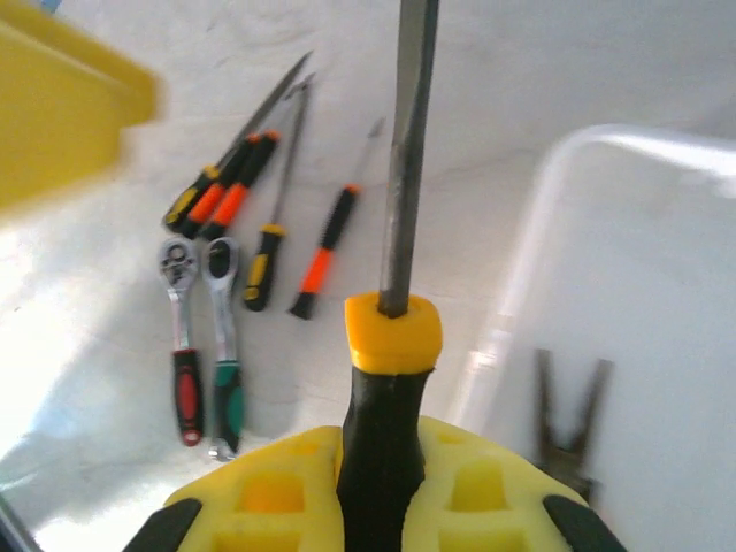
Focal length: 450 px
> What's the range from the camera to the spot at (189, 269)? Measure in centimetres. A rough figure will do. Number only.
34
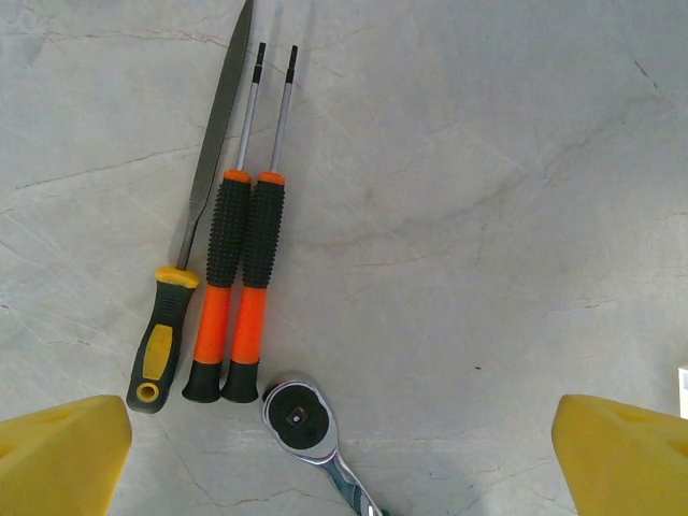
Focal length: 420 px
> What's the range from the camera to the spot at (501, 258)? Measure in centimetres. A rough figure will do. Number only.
20
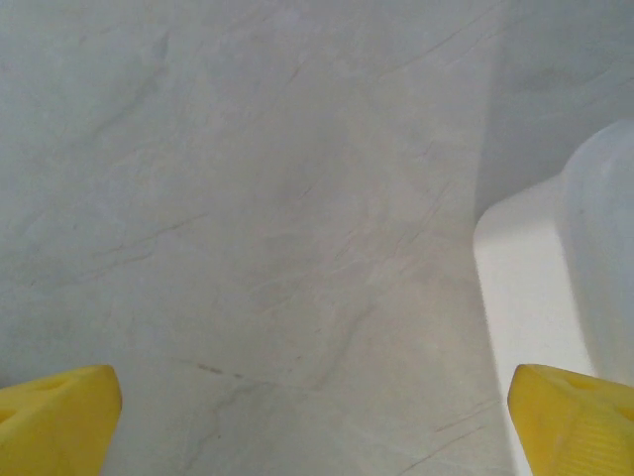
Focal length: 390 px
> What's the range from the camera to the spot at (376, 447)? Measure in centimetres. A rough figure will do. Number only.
15
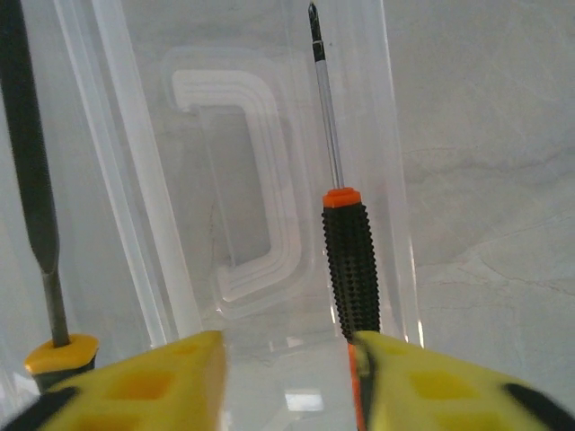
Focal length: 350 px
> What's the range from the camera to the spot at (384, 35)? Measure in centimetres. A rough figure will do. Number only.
21
